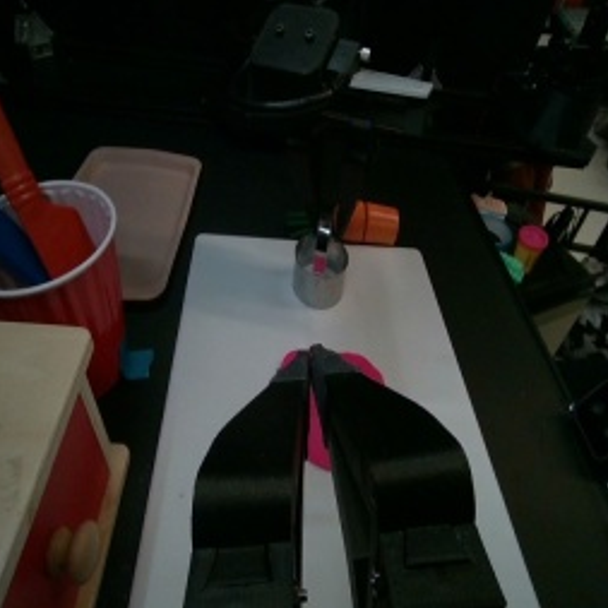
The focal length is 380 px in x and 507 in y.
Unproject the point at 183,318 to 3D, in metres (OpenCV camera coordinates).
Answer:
(-0.116, 0.010, 0.363)

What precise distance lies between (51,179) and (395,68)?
59.9 centimetres

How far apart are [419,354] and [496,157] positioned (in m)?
0.405

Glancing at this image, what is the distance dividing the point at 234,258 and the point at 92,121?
323 millimetres

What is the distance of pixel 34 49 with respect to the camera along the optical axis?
0.654 m

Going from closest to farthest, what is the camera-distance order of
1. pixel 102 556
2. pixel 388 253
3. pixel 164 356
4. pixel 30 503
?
pixel 30 503 < pixel 102 556 < pixel 164 356 < pixel 388 253

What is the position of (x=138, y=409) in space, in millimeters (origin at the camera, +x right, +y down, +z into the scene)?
(-136, 65, 306)

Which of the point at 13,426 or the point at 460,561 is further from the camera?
the point at 13,426

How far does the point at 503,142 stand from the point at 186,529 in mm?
649

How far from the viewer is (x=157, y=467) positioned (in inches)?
11.03

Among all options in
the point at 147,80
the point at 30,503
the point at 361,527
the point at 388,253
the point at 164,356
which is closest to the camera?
the point at 361,527

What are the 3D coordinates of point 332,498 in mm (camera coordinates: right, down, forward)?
(22, 109, 280)

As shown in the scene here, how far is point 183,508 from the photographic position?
0.266 meters

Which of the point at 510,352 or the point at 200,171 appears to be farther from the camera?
the point at 200,171

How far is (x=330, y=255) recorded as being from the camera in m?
0.366

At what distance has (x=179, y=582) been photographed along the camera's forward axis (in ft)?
0.789

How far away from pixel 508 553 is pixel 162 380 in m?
0.290

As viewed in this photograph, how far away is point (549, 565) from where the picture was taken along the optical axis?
0.891 ft

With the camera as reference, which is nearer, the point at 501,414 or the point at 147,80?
the point at 501,414

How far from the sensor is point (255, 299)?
0.387 metres

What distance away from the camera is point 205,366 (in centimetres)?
33.5

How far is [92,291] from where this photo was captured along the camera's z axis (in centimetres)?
25.1

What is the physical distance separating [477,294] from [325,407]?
0.366m
